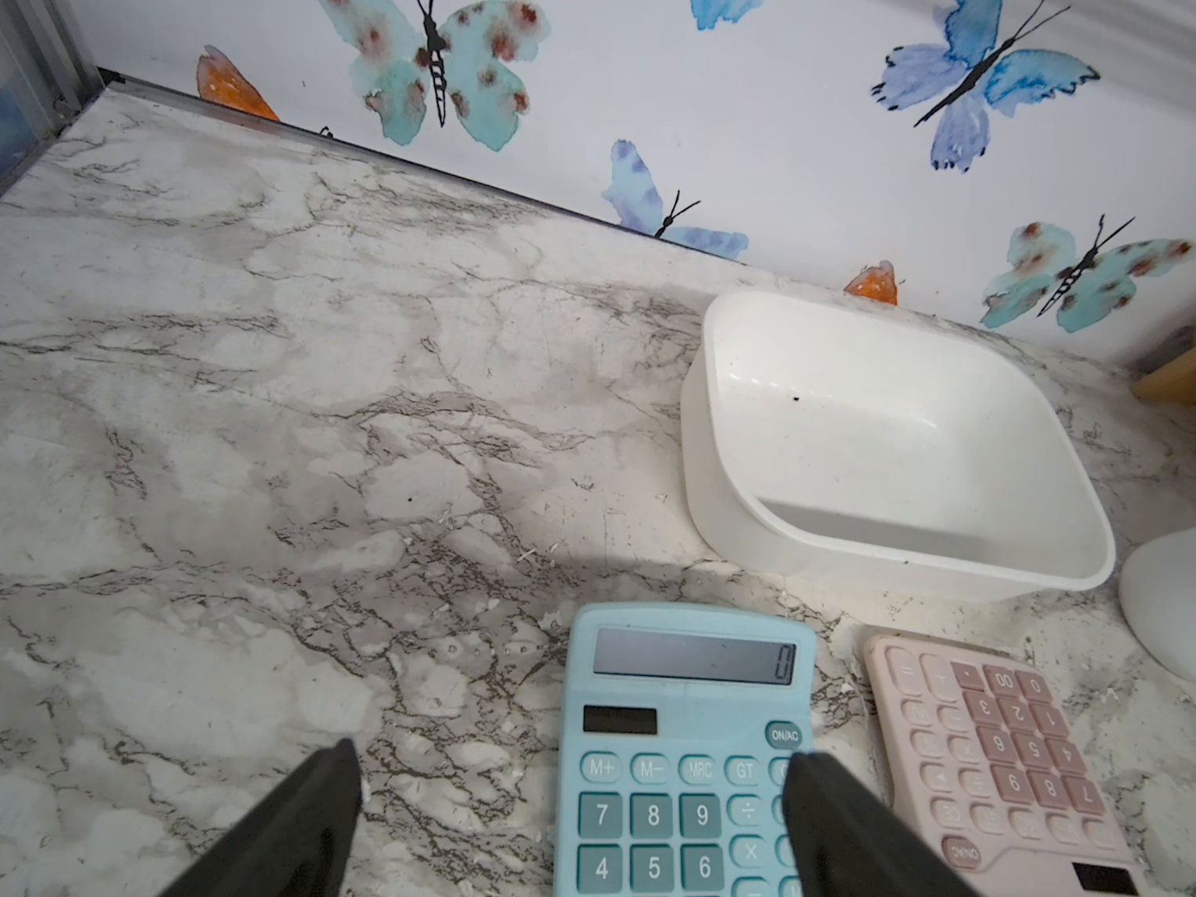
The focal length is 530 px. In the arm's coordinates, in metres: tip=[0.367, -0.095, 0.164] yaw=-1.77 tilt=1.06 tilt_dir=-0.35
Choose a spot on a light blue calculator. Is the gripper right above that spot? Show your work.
Light blue calculator: at (690, 681)
Where the gripper would land: (479, 811)
Error right in the picture ≈ 0.087 m
Error up in the picture ≈ 0.047 m
Picture right, in the arm's axes = (cos(yaw), sin(yaw)) = (cos(-1.77), sin(-1.77)) = (-0.198, -0.980)
Picture up, in the arm's axes = (-sin(yaw), cos(yaw)) = (0.980, -0.198)
Move = error right * picture right + error up * picture up = 0.087 * (-0.198, -0.980) + 0.047 * (0.980, -0.198) = (0.029, -0.095) m
Target = tip + move = (0.367, -0.095) + (0.029, -0.095) = (0.396, -0.190) m
Length of the move = sqrt(0.029^2 + (-0.095)^2) = 0.099 m
Lined up (within 0.02 m)? 0.099 >= 0.02, so no
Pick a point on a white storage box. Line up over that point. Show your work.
White storage box: at (883, 463)
Where the gripper would land: (479, 811)
Error right in the picture ≈ 0.260 m
Error up in the picture ≈ 0.194 m
Picture right, in the arm's axes = (cos(yaw), sin(yaw)) = (cos(-1.77), sin(-1.77)) = (-0.198, -0.980)
Picture up, in the arm's axes = (-sin(yaw), cos(yaw)) = (0.980, -0.198)
Move = error right * picture right + error up * picture up = 0.260 * (-0.198, -0.980) + 0.194 * (0.980, -0.198) = (0.139, -0.293) m
Target = tip + move = (0.367, -0.095) + (0.139, -0.293) = (0.506, -0.388) m
Length of the move = sqrt(0.139^2 + (-0.293)^2) = 0.324 m
Lined up before the move (within 0.02 m)? 0.324 >= 0.02, so no
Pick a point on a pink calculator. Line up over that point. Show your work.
Pink calculator: at (997, 785)
Where the gripper would land: (479, 811)
Error right in the picture ≈ 0.248 m
Error up in the picture ≈ 0.009 m
Picture right, in the arm's axes = (cos(yaw), sin(yaw)) = (cos(-1.77), sin(-1.77)) = (-0.198, -0.980)
Picture up, in the arm's axes = (-sin(yaw), cos(yaw)) = (0.980, -0.198)
Move = error right * picture right + error up * picture up = 0.248 * (-0.198, -0.980) + 0.009 * (0.980, -0.198) = (-0.040, -0.245) m
Target = tip + move = (0.367, -0.095) + (-0.040, -0.245) = (0.327, -0.340) m
Length of the move = sqrt((-0.040)^2 + (-0.245)^2) = 0.248 m
Lined up before the move (within 0.02 m)? 0.248 >= 0.02, so no
